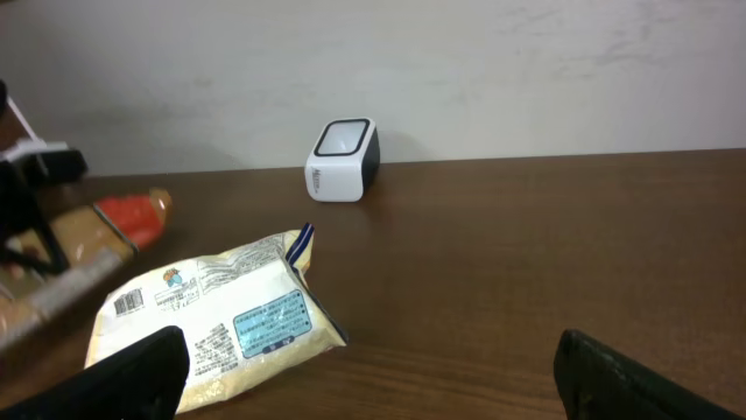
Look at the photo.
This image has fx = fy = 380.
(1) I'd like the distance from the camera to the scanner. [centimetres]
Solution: 53.9
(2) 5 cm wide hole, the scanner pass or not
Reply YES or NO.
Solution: NO
